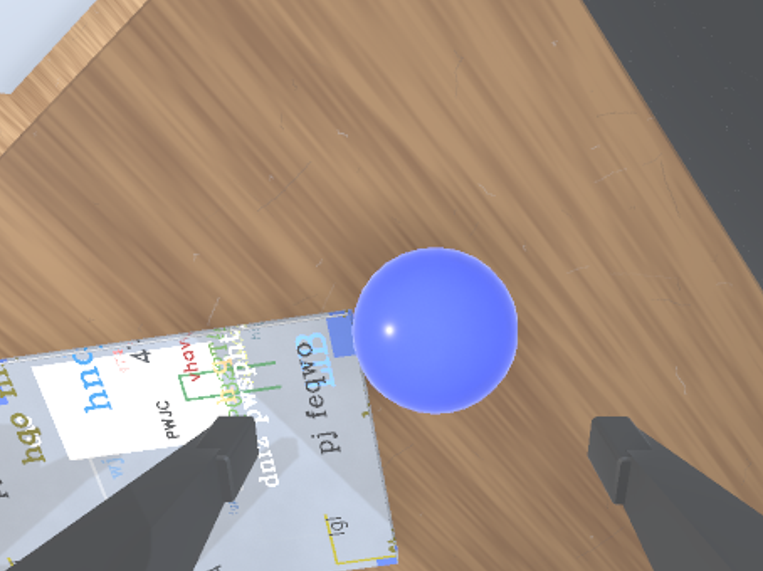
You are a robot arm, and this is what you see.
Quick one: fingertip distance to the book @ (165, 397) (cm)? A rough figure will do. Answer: 17cm.
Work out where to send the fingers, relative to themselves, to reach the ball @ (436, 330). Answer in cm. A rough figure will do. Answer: Right: 0cm, then up: 0cm, then forward: 6cm.
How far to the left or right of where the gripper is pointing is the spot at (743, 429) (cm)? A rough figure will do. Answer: Right: 17cm.
